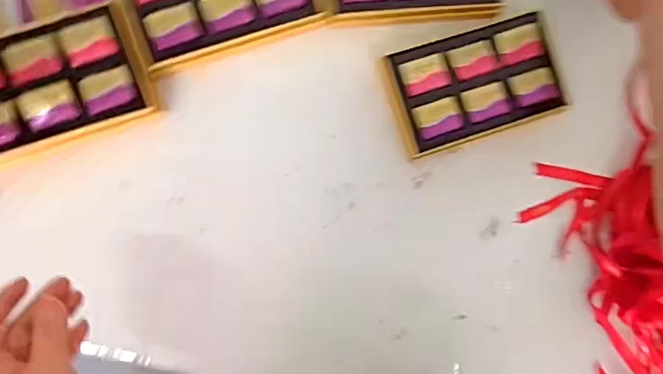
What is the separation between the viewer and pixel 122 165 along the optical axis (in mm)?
534

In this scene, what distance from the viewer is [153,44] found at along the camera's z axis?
0.507 meters

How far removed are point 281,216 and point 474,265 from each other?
0.659 feet

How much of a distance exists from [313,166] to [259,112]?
0.237 feet

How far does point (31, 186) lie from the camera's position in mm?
539

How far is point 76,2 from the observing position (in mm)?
536

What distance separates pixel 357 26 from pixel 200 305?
1.003 ft

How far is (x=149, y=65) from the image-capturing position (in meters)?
0.511

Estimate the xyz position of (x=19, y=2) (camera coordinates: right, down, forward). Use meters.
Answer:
(-0.281, -0.167, 0.539)

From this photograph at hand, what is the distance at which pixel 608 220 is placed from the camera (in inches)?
21.39

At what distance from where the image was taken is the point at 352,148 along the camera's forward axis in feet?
1.762

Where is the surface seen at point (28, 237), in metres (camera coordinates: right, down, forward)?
(-0.286, 0.049, 0.555)

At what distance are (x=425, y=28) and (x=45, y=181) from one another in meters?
0.380

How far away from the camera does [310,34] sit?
513mm

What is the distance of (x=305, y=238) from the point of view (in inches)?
21.71

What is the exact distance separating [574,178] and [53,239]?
51.9 centimetres

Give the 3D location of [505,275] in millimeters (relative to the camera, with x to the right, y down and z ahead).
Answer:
(179, 91, 542)

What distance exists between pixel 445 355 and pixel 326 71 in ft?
0.993
